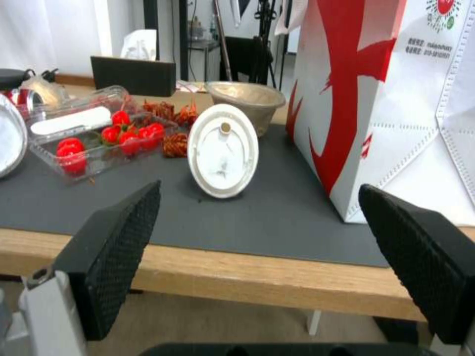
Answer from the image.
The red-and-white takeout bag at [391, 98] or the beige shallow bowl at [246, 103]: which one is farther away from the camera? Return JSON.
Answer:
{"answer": "beige shallow bowl"}
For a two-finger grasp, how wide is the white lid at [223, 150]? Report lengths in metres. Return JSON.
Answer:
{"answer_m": 0.091}
